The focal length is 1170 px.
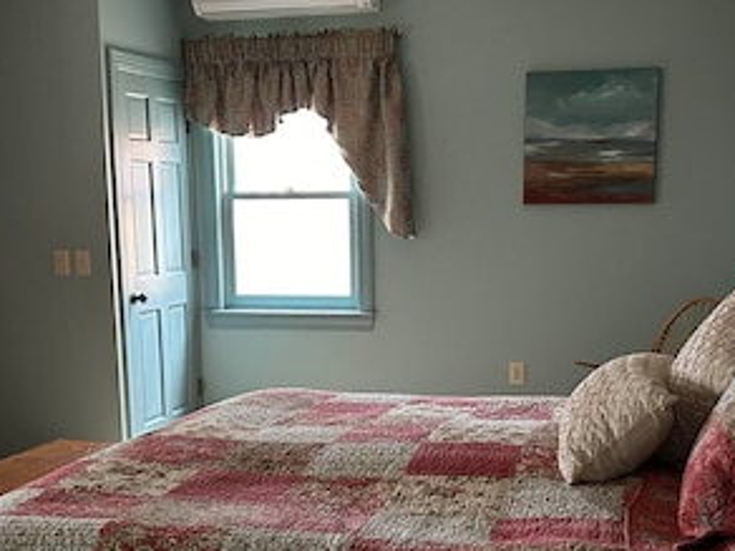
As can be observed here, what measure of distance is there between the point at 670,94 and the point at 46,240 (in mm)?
2943

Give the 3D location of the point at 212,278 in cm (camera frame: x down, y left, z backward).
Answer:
(2, 81, -614)

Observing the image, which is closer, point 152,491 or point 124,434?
point 152,491

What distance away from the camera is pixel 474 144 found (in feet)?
18.7

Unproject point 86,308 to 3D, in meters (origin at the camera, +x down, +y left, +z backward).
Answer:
(0.15, 1.29, -5.40)

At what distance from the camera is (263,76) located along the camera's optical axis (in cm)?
588

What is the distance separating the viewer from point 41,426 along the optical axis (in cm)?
554

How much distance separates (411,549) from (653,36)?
3.98 metres

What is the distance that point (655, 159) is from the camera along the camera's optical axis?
5.48m

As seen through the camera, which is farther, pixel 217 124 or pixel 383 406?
pixel 217 124

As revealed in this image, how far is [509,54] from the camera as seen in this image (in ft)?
18.4

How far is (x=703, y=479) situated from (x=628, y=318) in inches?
142

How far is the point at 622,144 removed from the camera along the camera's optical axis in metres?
5.51

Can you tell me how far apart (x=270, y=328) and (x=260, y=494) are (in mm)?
3685

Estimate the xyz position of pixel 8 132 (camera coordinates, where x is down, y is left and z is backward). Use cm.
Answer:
(-65, 164, -546)

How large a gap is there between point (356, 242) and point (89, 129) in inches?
55.7

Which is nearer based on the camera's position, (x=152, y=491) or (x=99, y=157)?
(x=152, y=491)

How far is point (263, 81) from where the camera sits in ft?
19.3

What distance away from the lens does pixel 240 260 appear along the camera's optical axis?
616 centimetres

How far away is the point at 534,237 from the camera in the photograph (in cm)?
566

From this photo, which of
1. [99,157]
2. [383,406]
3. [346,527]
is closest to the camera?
[346,527]

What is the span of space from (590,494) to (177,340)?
3868 millimetres

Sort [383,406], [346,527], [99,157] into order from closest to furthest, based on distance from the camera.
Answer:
[346,527]
[383,406]
[99,157]
